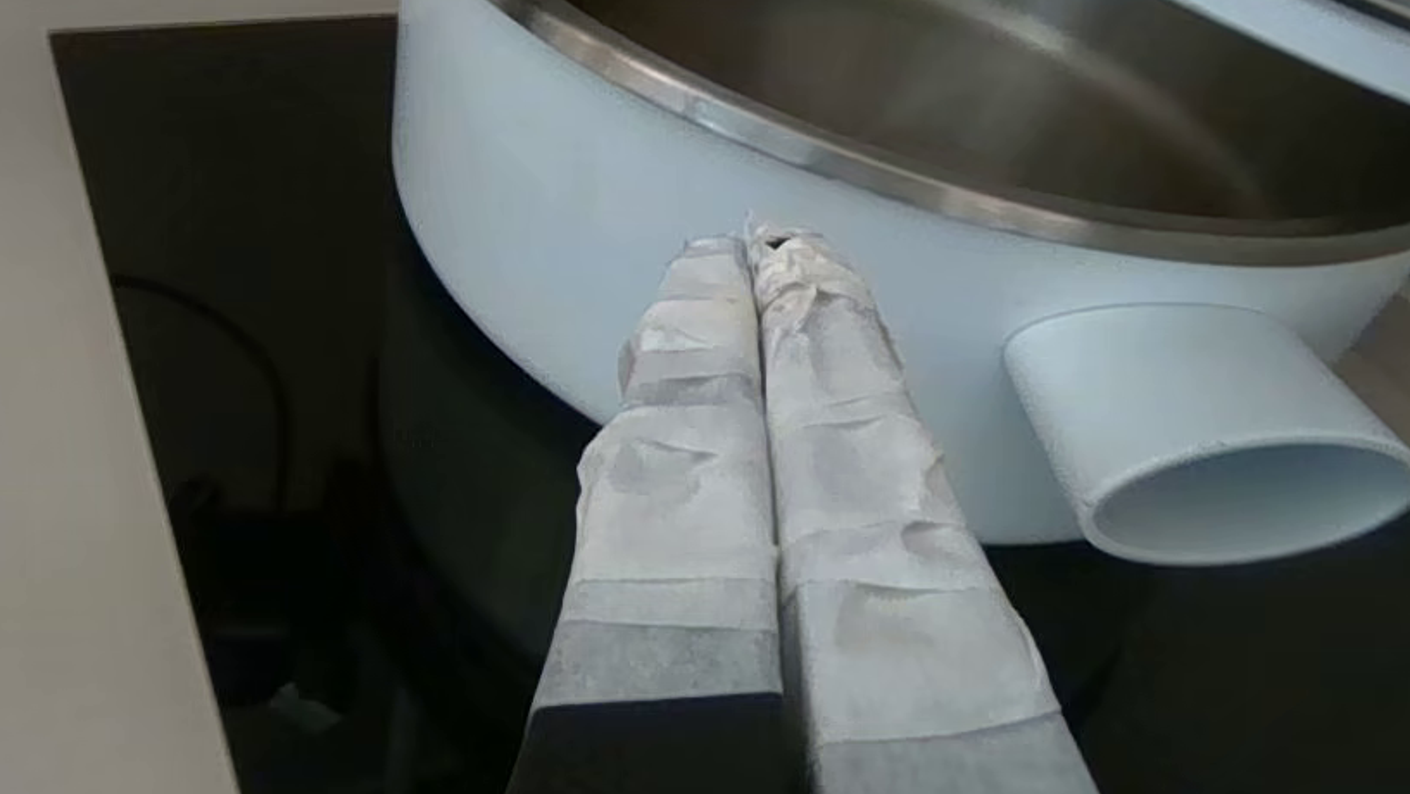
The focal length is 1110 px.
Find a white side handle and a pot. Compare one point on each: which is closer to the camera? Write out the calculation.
White side handle: at (1160, 430), depth ≈ 20.8 cm
Pot: at (737, 28), depth ≈ 46.1 cm
Compare the depths: 20.8 < 46.1
Closer: white side handle
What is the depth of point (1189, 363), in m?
0.22
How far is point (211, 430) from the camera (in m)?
0.28
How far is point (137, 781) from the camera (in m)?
0.21
